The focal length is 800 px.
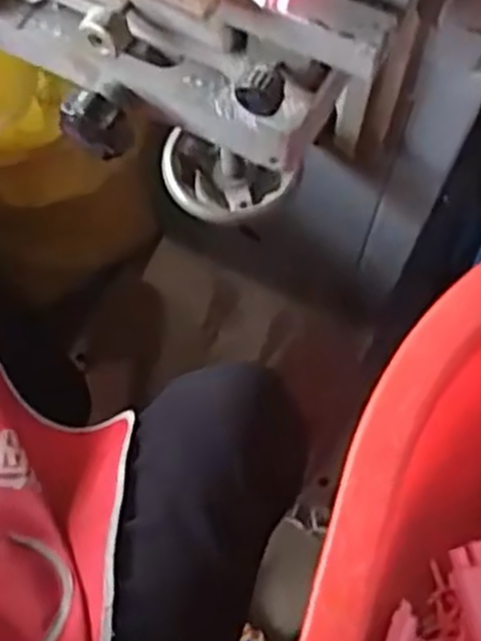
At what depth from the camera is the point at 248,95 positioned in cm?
33.9

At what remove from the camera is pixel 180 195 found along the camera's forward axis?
2.122 ft

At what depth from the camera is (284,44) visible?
335mm

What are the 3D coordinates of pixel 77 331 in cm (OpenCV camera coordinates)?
(-22.4, 1.3, 109.2)

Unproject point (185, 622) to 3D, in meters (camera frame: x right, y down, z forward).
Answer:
(-0.038, 0.204, 0.555)

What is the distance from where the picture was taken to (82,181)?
93.1 centimetres

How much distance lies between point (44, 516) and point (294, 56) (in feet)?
1.194

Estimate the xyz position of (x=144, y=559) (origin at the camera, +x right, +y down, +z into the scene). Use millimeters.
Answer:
(-62, 153, 524)

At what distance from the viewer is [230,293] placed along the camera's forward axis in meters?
1.088

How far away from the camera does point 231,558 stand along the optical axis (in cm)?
56.6

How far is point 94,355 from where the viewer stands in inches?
41.90

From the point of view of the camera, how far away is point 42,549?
541 mm

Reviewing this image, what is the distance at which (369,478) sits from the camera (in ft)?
1.725
